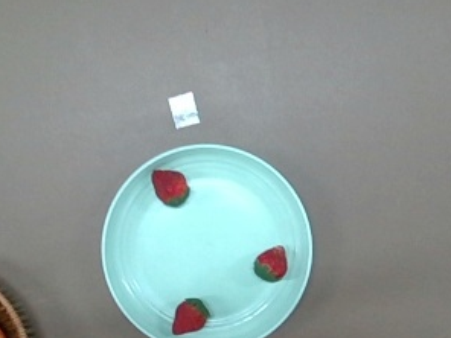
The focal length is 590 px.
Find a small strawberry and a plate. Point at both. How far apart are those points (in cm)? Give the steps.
Small strawberry: pixel (172, 189), depth ≈ 54.4 cm
Plate: pixel (169, 255), depth ≈ 57.2 cm
Difference in the image plane ≈ 6.2 cm
Depth difference = 57.2 - 54.4 = 2.8 cm
Distance = sqrt(difference in the image plane^2 + depth difference^2) = sqrt(6.2^2 + 2.8^2) = 6.8 cm
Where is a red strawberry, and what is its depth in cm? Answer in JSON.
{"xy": [192, 312], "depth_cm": 55.2}
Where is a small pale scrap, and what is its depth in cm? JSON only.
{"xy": [182, 105], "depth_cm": 56.6}
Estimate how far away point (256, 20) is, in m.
0.558
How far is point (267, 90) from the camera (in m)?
0.564
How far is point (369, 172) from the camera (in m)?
0.569
